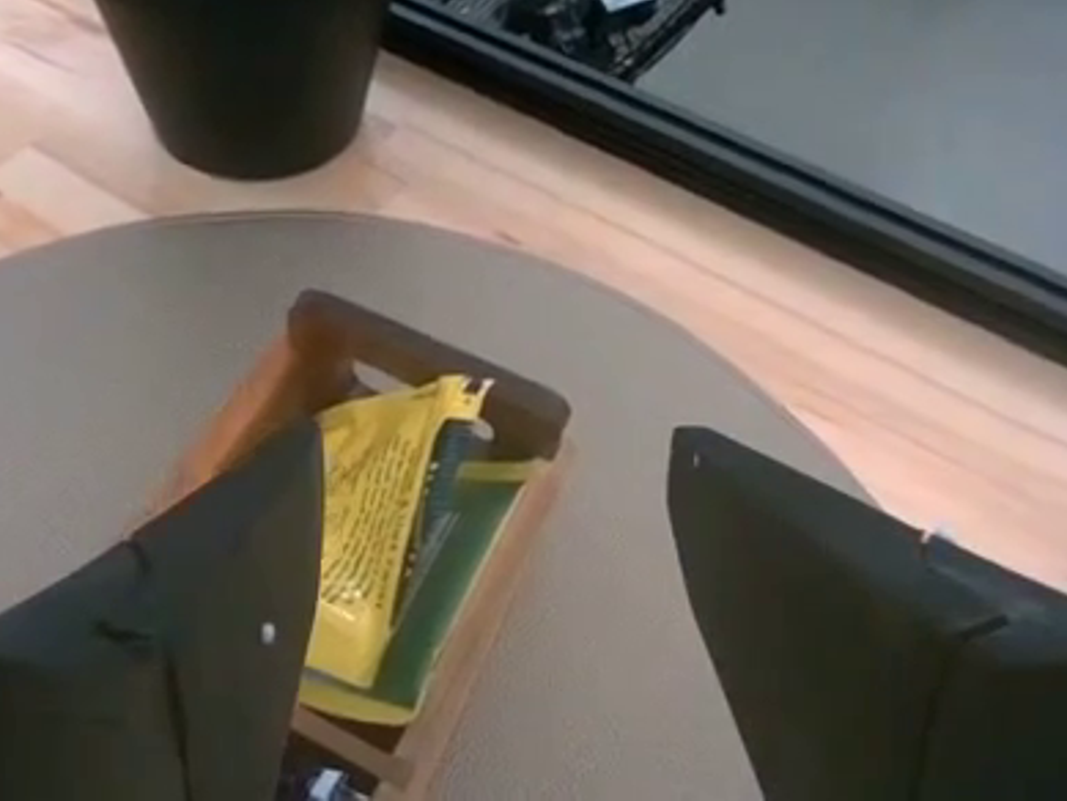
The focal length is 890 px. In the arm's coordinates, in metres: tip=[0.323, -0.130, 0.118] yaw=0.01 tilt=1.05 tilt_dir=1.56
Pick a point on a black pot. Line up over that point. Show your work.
Black pot: at (245, 34)
Where the gripper would land: (457, 687)
Offset right in the picture ≈ -0.061 m
Offset up in the picture ≈ 0.176 m
Picture right, in the arm's axes = (cos(yaw), sin(yaw)) = (cos(0.01), sin(0.01)) = (1.000, 0.010)
Picture up, in the arm's axes = (-sin(yaw), cos(yaw)) = (-0.010, 1.000)
Move = offset right × picture right + offset up × picture up = -0.061 × (1.000, 0.010) + 0.176 × (-0.010, 1.000) = (-0.063, 0.175) m
New position = tip + move = (0.323, -0.130) + (-0.063, 0.175) = (0.260, 0.045) m
Distance to move = √((-0.063)² + 0.175²) = 0.186 m
Lined up already (within 0.02 m)? 0.186 ≥ 0.02, so no
